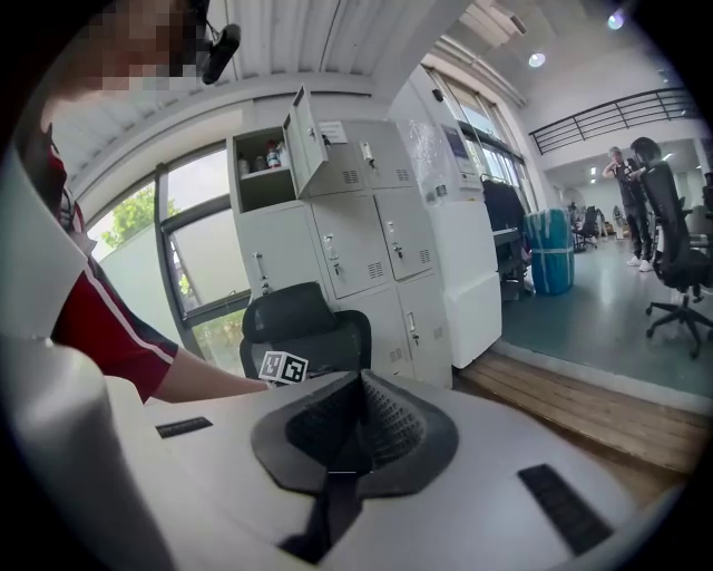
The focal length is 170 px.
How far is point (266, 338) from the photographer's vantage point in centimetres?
54.6

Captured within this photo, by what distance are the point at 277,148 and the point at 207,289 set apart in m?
1.24

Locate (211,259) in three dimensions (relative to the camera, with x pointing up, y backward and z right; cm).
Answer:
(25.3, -115.7, -125.5)

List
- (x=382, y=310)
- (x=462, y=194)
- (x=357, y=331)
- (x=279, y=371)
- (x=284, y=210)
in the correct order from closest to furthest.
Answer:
(x=279, y=371), (x=357, y=331), (x=284, y=210), (x=382, y=310), (x=462, y=194)

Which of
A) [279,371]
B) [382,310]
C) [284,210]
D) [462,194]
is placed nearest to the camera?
[279,371]

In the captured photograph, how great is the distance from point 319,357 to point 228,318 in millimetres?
1166

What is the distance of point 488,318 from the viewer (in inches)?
37.79

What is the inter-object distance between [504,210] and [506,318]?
130.1cm

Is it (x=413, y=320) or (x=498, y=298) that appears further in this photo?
(x=498, y=298)

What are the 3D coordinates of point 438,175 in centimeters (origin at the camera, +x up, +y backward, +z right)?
(69.3, -86.3, 48.8)

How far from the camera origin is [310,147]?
1.535ft

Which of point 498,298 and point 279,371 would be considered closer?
point 279,371

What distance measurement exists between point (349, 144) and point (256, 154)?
0.50m

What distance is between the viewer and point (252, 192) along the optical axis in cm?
69.2

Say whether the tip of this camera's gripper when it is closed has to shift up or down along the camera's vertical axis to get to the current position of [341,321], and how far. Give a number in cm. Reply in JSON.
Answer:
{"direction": "down", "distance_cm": 5.6}

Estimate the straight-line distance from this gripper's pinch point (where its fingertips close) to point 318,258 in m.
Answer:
0.61

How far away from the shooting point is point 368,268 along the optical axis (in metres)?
0.74

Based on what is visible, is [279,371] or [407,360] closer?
[279,371]

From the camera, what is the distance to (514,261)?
1.41 metres

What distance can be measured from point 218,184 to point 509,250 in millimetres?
2903

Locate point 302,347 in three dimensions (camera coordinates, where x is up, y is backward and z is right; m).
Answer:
(-0.203, -0.552, -0.195)

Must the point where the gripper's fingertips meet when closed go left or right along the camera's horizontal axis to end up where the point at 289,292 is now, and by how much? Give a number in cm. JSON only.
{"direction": "left", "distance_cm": 22.8}

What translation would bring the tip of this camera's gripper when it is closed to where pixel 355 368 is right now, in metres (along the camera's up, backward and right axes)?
(-0.200, -0.400, -0.002)

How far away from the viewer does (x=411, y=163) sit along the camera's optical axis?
0.79 meters

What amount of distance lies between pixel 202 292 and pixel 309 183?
1.38m

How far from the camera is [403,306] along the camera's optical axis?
32.20 inches

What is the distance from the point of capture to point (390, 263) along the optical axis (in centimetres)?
77.9
